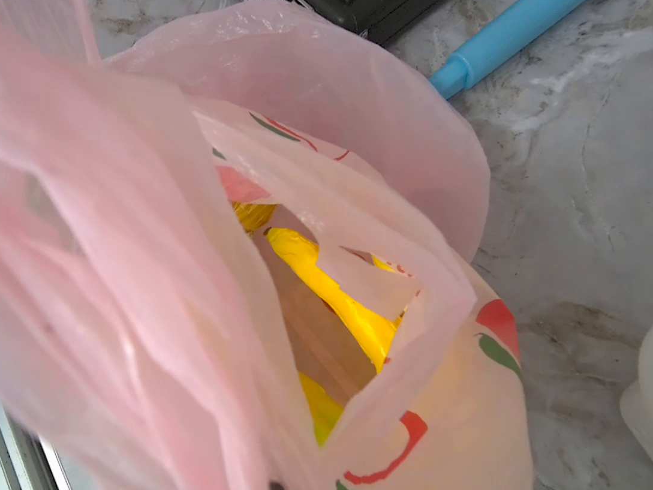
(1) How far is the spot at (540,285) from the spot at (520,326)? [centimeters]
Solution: 3.3 centimeters
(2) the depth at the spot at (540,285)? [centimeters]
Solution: 32.2 centimeters
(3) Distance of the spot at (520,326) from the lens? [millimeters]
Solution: 312 millimeters
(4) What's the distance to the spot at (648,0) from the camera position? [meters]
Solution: 0.404 meters
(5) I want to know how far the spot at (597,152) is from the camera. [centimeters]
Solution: 35.7 centimeters
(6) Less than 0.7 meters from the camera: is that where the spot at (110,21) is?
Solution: yes
